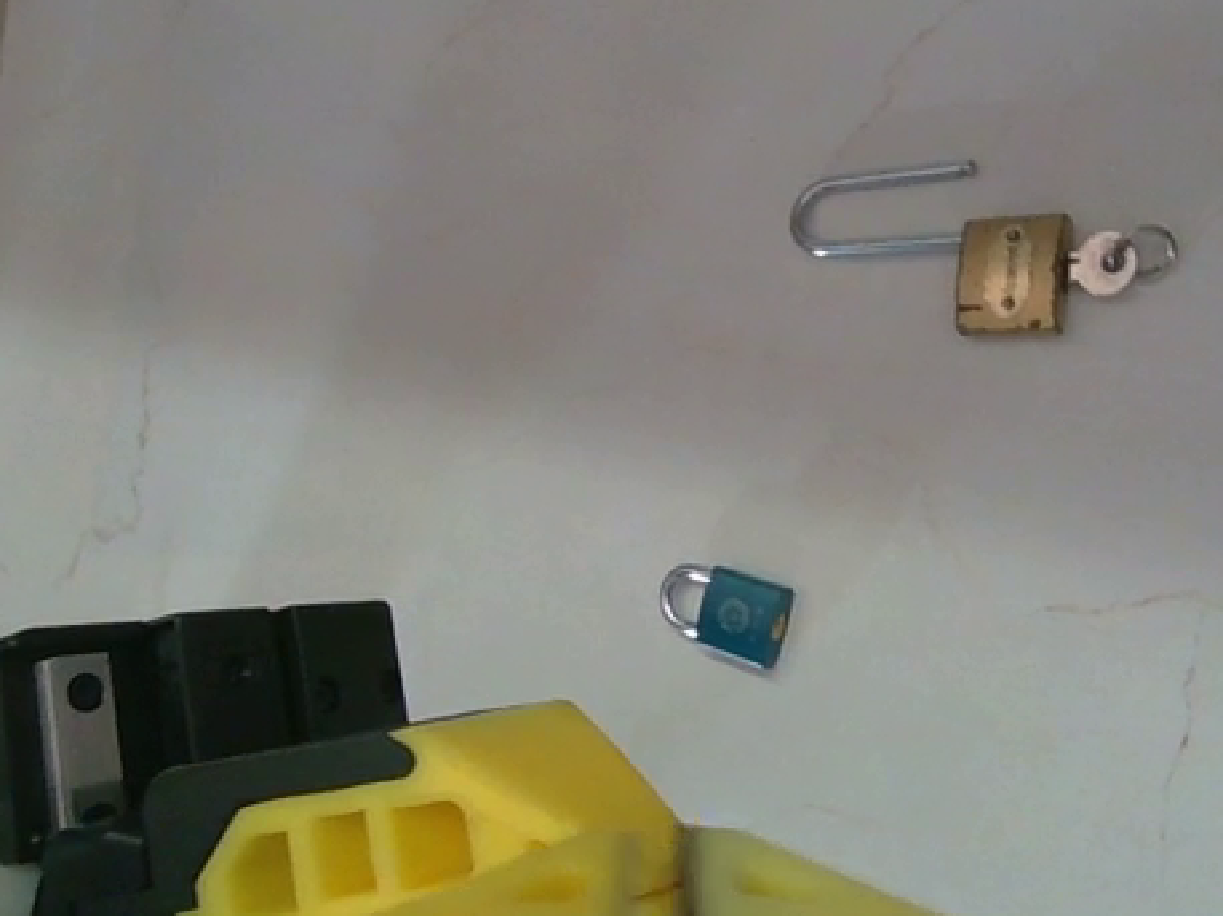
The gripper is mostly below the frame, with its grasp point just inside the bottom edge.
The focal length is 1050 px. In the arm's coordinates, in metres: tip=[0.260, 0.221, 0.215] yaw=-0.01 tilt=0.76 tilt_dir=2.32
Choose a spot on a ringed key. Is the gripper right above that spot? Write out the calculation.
Ringed key: pixel (1112, 263)
Going straight down, the gripper lands at: (1098, 683)
Error right in the image ≈ 0.007 m
Error up in the image ≈ 0.105 m
Image right, in the arm's axes = (cos(yaw), sin(yaw)) = (cos(-0.01), sin(-0.01)) = (1.000, -0.010)
Image up, in the arm's axes = (-sin(yaw), cos(yaw)) = (0.010, 1.000)
Move = error right * image right + error up * image up = 0.007 * (1.000, -0.010) + 0.105 * (0.010, 1.000) = (0.008, 0.105) m
Goal = tip + move = (0.260, 0.221) + (0.008, 0.105) = (0.268, 0.326) m
Length of the move = sqrt(0.008^2 + 0.105^2) = 0.105 m
Lined up (within 0.02 m)? 0.105 >= 0.02, so no
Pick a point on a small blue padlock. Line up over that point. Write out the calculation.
Small blue padlock: pixel (732, 618)
Going straight down, the gripper lands at: (1098, 683)
Error right in the image ≈ -0.099 m
Error up in the image ≈ 0.014 m
Image right, in the arm's axes = (cos(yaw), sin(yaw)) = (cos(-0.01), sin(-0.01)) = (1.000, -0.010)
Image up, in the arm's axes = (-sin(yaw), cos(yaw)) = (0.010, 1.000)
Move = error right * image right + error up * image up = -0.099 * (1.000, -0.010) + 0.014 * (0.010, 1.000) = (-0.099, 0.015) m
Goal = tip + move = (0.260, 0.221) + (-0.099, 0.015) = (0.161, 0.236) m
Length of the move = sqrt((-0.099)^2 + 0.015^2) = 0.100 m
Lined up already (within 0.02 m)? 0.100 >= 0.02, so no
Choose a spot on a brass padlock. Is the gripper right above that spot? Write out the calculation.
Brass padlock: pixel (1013, 273)
Going straight down, the gripper lands at: (1098, 683)
Error right in the image ≈ -0.015 m
Error up in the image ≈ 0.104 m
Image right, in the arm's axes = (cos(yaw), sin(yaw)) = (cos(-0.01), sin(-0.01)) = (1.000, -0.010)
Image up, in the arm's axes = (-sin(yaw), cos(yaw)) = (0.010, 1.000)
Move = error right * image right + error up * image up = -0.015 * (1.000, -0.010) + 0.104 * (0.010, 1.000) = (-0.014, 0.104) m
Goal = tip + move = (0.260, 0.221) + (-0.014, 0.104) = (0.246, 0.325) m
Length of the move = sqrt((-0.014)^2 + 0.104^2) = 0.105 m
Lined up (within 0.02 m)? 0.105 >= 0.02, so no
